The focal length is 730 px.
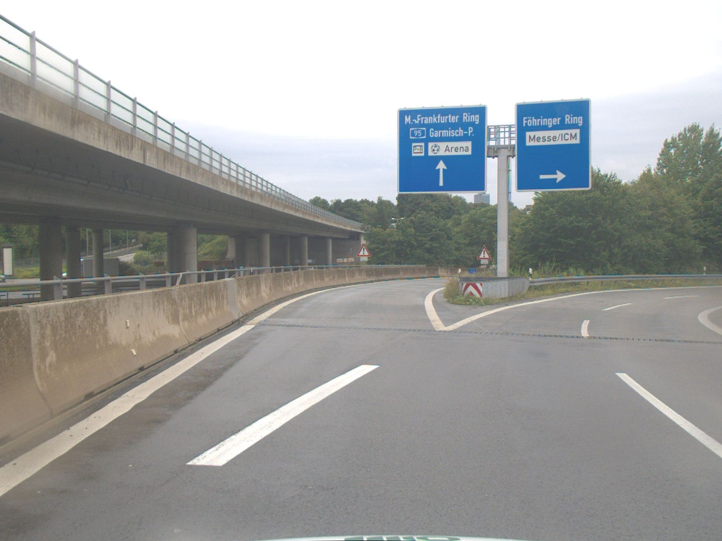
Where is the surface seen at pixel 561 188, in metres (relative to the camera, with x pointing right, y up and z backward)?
(10.13, 3.96, -36.79)

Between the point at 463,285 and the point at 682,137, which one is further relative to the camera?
the point at 682,137

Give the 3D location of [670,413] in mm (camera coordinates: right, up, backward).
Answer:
(3312, -1463, -7797)

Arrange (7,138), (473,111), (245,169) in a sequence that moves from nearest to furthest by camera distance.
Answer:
(7,138)
(473,111)
(245,169)

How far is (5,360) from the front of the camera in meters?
6.18

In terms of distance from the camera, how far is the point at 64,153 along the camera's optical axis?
1943 cm

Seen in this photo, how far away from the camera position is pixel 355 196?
127ft

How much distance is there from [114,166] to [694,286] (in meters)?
40.4

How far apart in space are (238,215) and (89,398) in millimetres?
43251

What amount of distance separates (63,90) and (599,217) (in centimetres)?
4125

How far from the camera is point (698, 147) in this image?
75.4 m

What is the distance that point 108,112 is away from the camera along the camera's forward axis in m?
19.1

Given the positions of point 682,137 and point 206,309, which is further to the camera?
point 682,137

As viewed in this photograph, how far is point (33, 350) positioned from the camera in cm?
676

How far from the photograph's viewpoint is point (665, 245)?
5510 cm

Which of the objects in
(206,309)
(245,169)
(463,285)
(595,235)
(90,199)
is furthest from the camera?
(595,235)

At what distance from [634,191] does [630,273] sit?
19.8 feet

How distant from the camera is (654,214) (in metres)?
55.4

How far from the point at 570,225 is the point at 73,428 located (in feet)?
154

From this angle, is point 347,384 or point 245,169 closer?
point 347,384

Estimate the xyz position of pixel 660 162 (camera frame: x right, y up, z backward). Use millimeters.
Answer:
(31799, 10992, -77081)

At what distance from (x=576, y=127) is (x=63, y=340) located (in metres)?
33.0

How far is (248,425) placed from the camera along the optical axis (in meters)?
7.08
